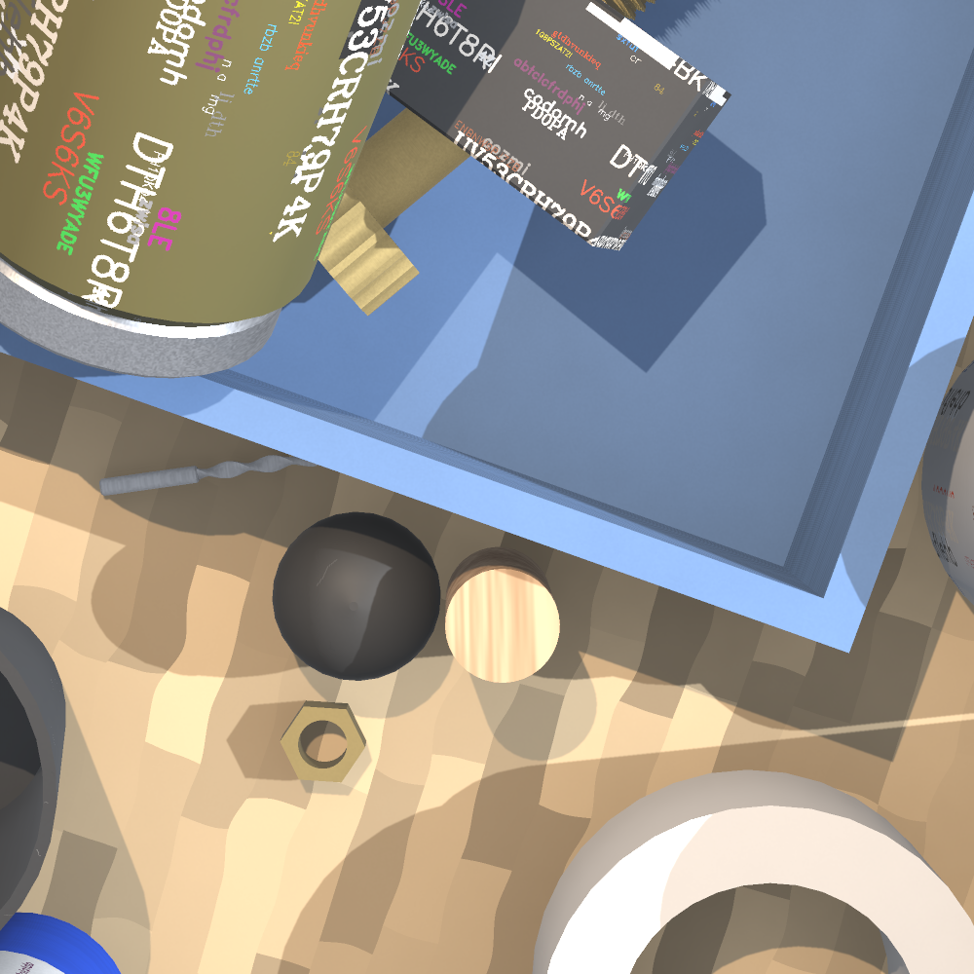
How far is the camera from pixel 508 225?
0.656 metres

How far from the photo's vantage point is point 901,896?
62.4 cm

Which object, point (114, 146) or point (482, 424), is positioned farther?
point (482, 424)

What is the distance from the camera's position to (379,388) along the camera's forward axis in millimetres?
658

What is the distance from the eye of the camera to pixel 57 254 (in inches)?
21.23

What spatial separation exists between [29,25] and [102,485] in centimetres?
16.6

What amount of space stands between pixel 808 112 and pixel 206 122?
19.7cm

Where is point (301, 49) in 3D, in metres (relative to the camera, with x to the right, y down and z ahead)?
(-0.038, -0.089, 0.514)

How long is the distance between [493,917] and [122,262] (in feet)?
0.737

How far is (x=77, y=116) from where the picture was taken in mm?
522

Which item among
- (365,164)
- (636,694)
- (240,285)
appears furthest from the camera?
(636,694)

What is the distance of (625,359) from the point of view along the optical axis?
2.160 ft

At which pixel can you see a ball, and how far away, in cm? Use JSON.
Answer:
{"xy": [356, 596], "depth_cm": 62.2}

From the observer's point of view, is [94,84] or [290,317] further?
[290,317]

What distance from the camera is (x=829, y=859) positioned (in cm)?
62.3

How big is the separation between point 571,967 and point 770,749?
0.086 meters

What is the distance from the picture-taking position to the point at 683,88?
571 mm

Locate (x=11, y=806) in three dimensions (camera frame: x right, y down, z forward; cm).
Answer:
(-12.4, 8.3, 65.8)
